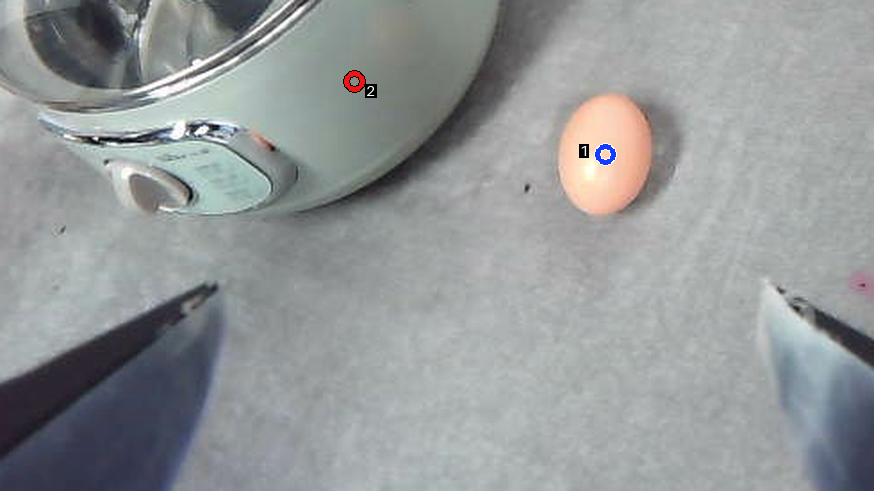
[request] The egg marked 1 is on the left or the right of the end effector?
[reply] right
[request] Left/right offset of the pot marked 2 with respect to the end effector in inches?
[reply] 2.6 inches to the left
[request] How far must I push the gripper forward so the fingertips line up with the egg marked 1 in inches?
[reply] 8.4 inches
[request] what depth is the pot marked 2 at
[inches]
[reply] 13.7 inches
